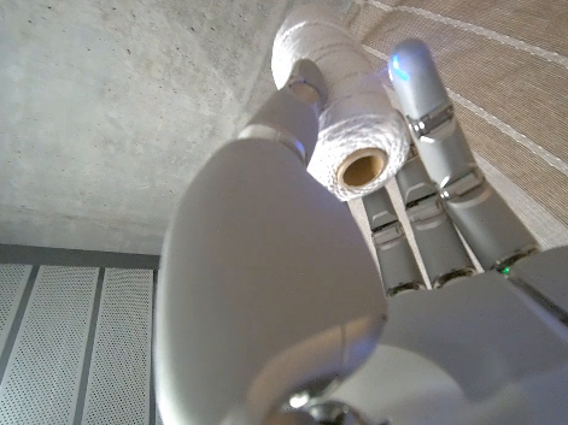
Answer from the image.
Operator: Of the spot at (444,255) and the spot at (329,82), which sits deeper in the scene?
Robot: The spot at (329,82)
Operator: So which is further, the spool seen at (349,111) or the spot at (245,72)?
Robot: The spot at (245,72)
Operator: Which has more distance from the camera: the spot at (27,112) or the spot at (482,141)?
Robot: The spot at (27,112)
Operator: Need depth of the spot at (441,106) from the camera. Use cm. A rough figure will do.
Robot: Roughly 10 cm
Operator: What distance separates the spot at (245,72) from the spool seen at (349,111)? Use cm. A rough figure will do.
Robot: Roughly 92 cm
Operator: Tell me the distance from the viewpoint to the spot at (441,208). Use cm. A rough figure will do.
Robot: Roughly 11 cm
